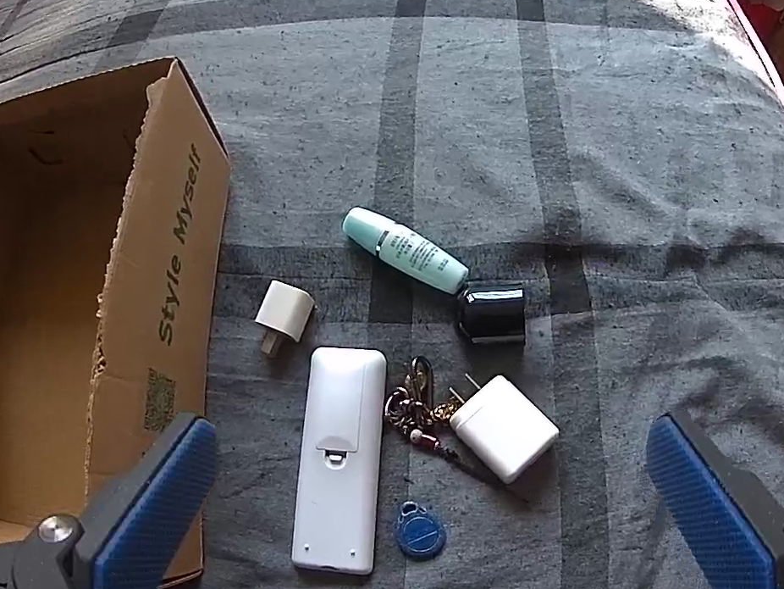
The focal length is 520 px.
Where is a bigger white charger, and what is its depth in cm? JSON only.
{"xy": [504, 427], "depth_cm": 27.9}
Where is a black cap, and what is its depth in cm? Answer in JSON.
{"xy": [492, 313], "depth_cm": 29.9}
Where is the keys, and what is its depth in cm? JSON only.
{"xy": [417, 412], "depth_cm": 29.8}
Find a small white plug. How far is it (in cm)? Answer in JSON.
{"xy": [284, 313], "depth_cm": 30.6}
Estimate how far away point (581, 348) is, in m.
0.31
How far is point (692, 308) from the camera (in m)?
0.32
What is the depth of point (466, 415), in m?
0.28
